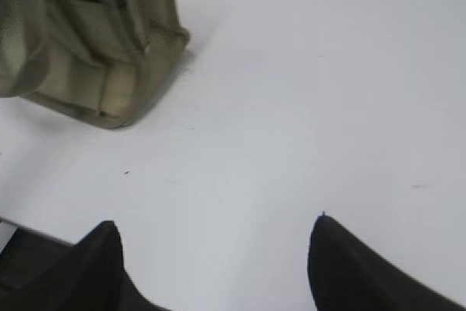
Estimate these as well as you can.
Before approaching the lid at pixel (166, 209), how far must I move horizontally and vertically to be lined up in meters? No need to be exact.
Not in view
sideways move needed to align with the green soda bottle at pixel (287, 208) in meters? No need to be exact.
Not visible
